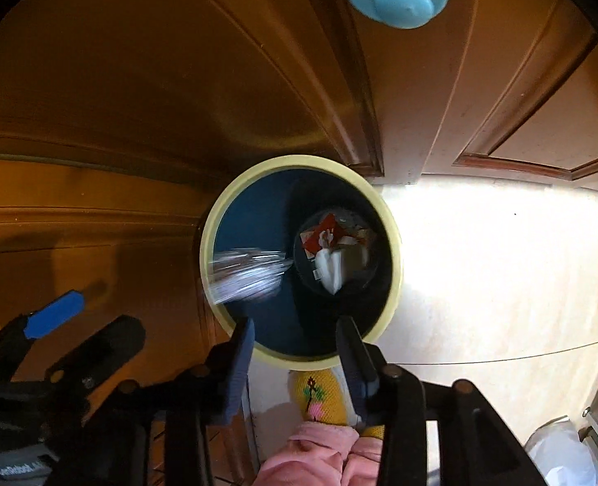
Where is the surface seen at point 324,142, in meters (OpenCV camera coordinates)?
(0.026, -0.104, 0.245)

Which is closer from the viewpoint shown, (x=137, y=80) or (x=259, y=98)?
(x=137, y=80)

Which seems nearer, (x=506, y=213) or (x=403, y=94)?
(x=403, y=94)

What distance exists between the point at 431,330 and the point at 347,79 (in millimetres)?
477

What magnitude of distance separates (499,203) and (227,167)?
0.502 meters

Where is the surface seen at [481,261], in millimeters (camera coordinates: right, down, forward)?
(358, 31, 399)

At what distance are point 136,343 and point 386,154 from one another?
268mm

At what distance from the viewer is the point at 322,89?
0.142m

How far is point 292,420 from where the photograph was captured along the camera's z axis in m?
0.529

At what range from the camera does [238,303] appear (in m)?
0.335

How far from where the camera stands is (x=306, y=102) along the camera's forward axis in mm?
162

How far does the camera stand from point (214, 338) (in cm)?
46.2

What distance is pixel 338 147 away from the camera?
256 mm

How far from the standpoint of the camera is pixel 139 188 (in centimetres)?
30.4

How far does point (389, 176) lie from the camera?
33.5cm

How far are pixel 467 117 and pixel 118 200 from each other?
399 mm

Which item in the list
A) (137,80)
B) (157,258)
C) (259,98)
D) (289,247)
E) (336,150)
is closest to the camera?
(137,80)
